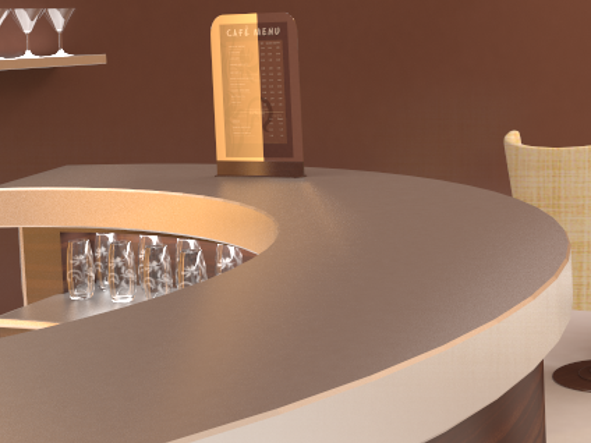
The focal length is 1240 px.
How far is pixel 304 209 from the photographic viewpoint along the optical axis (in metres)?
2.55

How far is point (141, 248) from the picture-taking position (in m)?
3.17

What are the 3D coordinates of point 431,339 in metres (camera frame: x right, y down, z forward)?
(0.16, 0.14, 1.45)

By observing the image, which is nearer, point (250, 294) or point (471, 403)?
point (471, 403)

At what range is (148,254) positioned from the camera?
299 cm

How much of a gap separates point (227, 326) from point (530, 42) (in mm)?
5293

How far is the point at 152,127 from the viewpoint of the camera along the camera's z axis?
16.9ft

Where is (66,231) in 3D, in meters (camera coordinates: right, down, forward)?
(-0.58, 0.02, 3.23)

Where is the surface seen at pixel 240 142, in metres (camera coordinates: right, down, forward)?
(-0.14, -0.20, 3.20)

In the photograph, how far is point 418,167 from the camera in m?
6.22

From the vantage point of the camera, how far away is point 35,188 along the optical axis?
10.5 feet

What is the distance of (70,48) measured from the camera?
4.80m

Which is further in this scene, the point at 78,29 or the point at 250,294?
the point at 78,29

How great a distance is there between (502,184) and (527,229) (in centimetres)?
446

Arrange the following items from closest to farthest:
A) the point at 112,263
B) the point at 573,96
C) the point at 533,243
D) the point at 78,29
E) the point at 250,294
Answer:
the point at 250,294 < the point at 533,243 < the point at 112,263 < the point at 78,29 < the point at 573,96

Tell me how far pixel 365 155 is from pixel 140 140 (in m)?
1.33

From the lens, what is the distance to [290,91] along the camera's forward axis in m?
3.10

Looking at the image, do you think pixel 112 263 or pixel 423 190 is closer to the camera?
pixel 423 190

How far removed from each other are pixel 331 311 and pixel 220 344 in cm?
19

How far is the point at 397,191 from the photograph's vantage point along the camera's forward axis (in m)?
2.75

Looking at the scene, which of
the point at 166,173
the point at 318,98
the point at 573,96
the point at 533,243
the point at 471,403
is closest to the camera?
the point at 471,403

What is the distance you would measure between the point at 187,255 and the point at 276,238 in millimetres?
722

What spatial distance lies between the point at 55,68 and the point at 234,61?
1756mm
